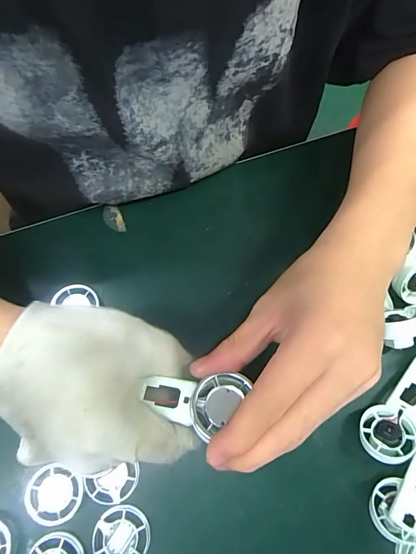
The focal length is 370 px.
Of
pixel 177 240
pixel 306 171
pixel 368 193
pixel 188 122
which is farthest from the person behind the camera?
pixel 306 171

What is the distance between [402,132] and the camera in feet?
0.85

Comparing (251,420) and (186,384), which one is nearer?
(251,420)

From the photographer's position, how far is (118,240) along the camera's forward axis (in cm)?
33.0

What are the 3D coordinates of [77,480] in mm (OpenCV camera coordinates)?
(-94, 147, 264)

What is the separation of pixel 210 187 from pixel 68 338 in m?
0.22

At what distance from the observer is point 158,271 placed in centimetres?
32.1

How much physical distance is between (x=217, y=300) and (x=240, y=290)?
2.3 cm

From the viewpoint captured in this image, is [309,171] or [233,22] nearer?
[233,22]

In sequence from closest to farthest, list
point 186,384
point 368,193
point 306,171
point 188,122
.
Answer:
1. point 186,384
2. point 368,193
3. point 188,122
4. point 306,171

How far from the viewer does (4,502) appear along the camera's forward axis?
10.45 inches

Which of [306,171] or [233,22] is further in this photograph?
[306,171]

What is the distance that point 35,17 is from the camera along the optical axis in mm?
177

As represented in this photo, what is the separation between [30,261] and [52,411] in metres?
0.17

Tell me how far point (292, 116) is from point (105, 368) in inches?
12.25

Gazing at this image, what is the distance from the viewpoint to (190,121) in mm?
298

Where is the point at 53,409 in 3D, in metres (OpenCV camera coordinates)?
(-0.076, 0.065, 0.180)

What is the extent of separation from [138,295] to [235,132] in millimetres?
177

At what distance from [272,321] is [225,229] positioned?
0.15 metres

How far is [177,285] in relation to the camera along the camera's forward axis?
0.32 m

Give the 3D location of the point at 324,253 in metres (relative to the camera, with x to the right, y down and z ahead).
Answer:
(0.069, -0.014, 0.216)

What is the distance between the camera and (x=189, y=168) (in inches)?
12.60

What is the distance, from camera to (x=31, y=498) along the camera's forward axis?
0.26 meters
